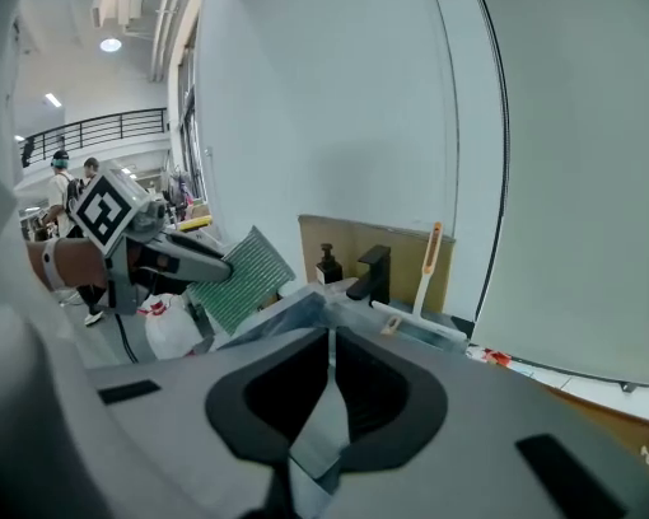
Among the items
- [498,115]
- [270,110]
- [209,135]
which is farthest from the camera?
[209,135]

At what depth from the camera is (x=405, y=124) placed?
38.6 centimetres

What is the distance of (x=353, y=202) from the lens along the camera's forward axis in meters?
0.594

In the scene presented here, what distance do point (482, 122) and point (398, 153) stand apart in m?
0.216

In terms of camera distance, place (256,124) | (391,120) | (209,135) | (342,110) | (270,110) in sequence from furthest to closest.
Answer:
(209,135) → (256,124) → (270,110) → (342,110) → (391,120)

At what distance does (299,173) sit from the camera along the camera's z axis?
73.1 cm

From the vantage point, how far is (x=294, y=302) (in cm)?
59.1

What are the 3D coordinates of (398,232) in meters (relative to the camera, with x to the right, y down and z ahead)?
(0.199, -0.071, 0.486)

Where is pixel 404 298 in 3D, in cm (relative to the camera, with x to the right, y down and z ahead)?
(23.0, 11.7, 53.3)

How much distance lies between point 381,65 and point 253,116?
76.3cm

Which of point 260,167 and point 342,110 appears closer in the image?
point 342,110

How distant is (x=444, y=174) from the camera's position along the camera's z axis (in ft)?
1.218

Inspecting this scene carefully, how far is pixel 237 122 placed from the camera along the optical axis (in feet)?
3.239

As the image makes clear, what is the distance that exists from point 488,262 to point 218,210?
78.74 inches

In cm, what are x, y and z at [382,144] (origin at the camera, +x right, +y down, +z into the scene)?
(15.6, -31.3, 45.2)

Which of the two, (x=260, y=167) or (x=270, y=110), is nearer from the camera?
(x=270, y=110)

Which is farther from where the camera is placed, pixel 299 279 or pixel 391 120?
pixel 299 279

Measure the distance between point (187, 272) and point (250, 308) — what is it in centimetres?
8.5

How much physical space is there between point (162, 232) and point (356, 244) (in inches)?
20.24

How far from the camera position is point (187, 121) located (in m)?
2.940

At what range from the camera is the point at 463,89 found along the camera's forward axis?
0.249 meters

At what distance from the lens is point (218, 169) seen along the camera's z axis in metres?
1.437

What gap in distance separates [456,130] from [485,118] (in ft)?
0.227
